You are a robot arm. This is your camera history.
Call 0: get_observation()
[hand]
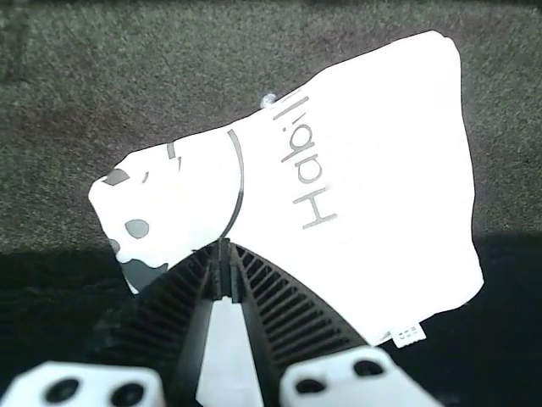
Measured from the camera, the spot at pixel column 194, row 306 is 0.101 m away.
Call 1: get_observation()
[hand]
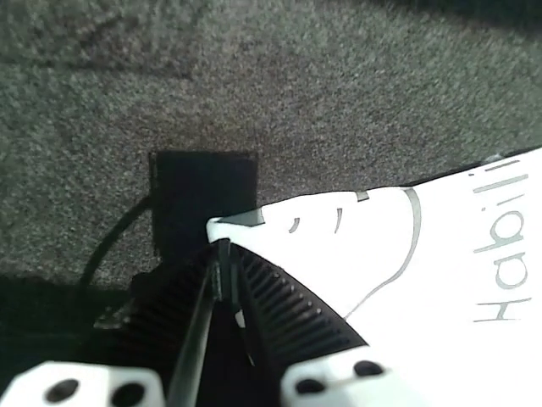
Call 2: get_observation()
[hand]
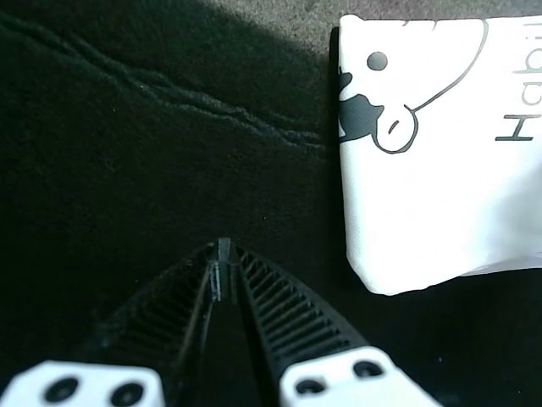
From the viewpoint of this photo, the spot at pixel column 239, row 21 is 0.190 m away.
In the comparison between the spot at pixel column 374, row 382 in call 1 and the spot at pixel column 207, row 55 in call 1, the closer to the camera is the spot at pixel column 374, row 382 in call 1.
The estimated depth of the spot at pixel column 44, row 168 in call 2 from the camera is 0.206 m.
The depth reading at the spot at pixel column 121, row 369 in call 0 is 0.075 m.
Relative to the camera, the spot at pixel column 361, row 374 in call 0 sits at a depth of 0.079 m.
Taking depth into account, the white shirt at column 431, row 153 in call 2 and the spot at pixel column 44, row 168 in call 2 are 0.206 m apart.
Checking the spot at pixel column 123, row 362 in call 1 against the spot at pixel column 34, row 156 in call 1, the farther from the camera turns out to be the spot at pixel column 34, row 156 in call 1.
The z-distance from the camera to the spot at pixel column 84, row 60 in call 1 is 0.121 m.
